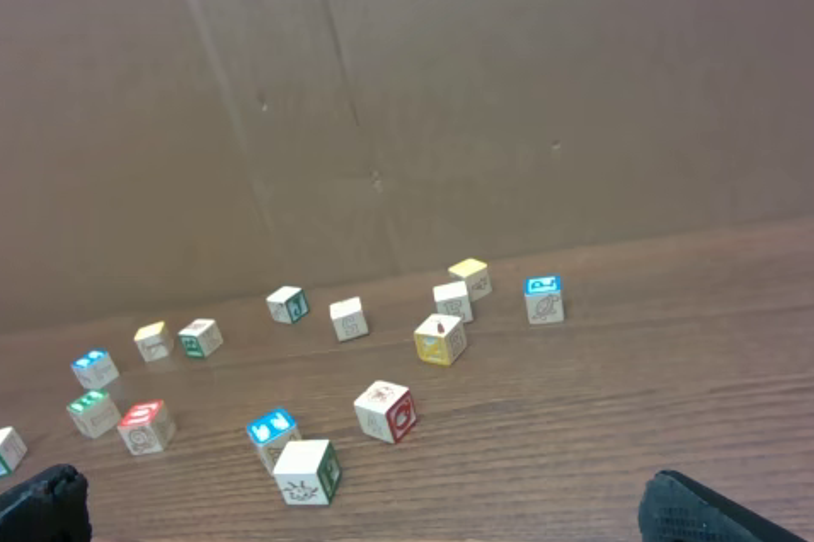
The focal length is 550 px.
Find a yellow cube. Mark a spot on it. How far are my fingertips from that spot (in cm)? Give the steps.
Where the fingertips would meet: at (376, 497), depth: about 9.5 cm
Yellow cube: at (438, 336), depth: about 44.9 cm
Ahead = object depth - fingertip depth = 44.9 - 9.5 = 35.4 cm
Right of the fingertips: about 4.9 cm
Down from the fingertips: about -0.1 cm
Total distance = sqrt(ahead^2 + right^2 + down^2) = sqrt(35.4^2 + 4.9^2 + (-0.1)^2) = 35.7 cm
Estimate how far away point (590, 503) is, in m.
0.303
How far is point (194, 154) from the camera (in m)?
0.655
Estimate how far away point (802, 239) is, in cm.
48.8
